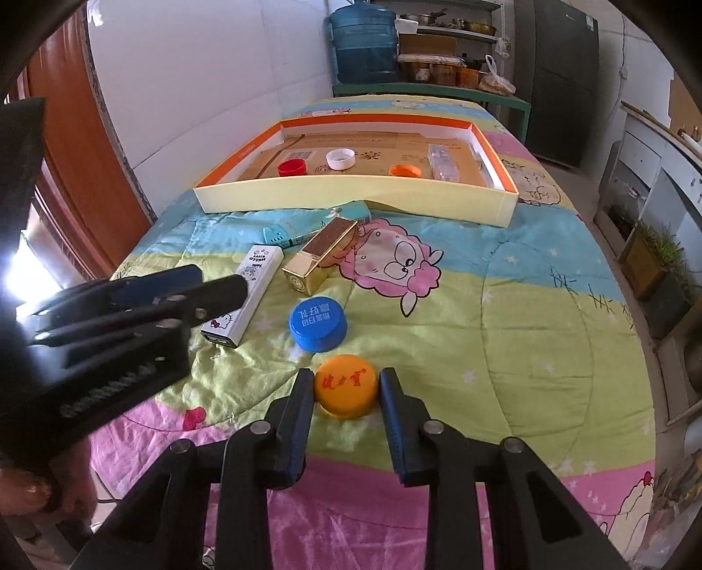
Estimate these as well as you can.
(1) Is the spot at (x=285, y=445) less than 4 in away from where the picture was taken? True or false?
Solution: true
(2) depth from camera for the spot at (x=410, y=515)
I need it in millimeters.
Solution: around 87 mm
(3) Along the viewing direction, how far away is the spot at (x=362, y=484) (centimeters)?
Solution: around 9.9 cm
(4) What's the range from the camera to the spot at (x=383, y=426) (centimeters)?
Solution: around 11.5 cm
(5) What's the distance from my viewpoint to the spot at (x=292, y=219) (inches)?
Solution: around 8.1 in
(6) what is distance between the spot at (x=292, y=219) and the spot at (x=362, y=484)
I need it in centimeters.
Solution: around 18.9 cm
